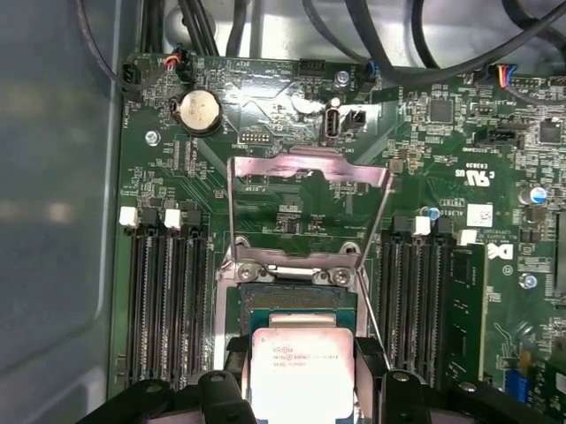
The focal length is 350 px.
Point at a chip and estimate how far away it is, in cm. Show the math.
Location: (440, 108)
Edge pixels: (430, 111), (452, 111)
Size in pixels = 452 - 430 = 22 px
True size ~ 1.2 cm
Distance = focal length * true size / size in pixels = 350 * 1.2 / 22 = 19.1 cm
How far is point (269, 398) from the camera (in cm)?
14.1
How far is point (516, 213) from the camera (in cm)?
18.0
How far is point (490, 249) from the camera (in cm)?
18.0
